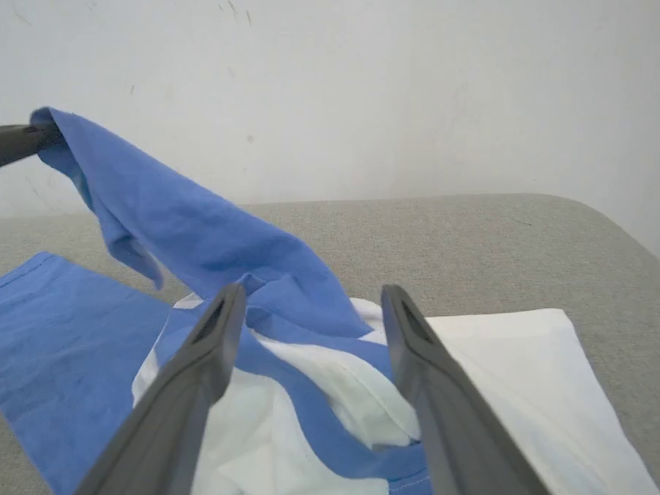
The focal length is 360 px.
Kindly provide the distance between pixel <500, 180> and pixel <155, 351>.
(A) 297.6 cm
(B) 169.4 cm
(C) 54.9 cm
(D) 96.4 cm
(C)

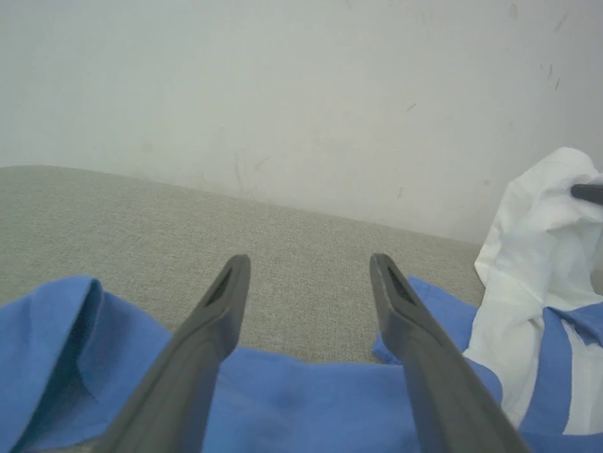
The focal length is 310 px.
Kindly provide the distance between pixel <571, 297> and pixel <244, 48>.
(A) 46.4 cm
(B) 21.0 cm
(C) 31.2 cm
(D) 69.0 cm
(A)

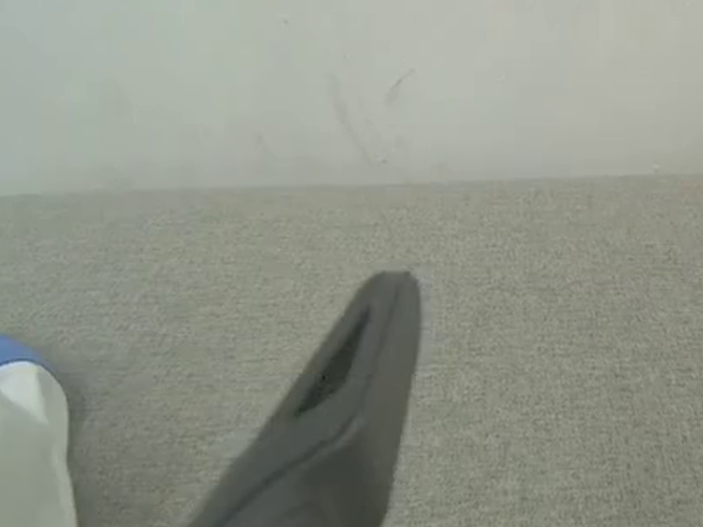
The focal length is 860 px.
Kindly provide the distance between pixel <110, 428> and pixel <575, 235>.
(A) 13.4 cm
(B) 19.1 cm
(B)

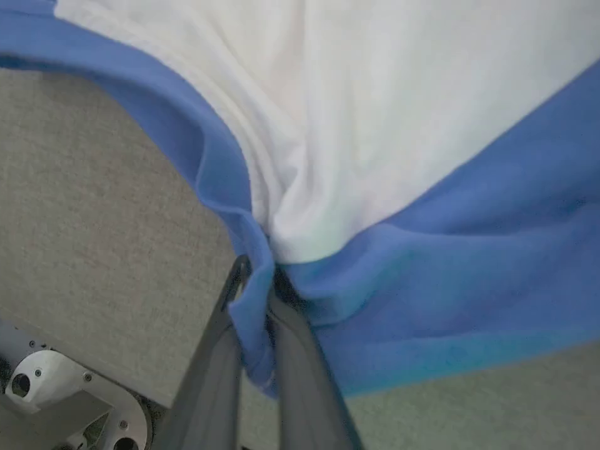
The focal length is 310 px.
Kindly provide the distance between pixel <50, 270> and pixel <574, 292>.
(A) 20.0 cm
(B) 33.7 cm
(A)

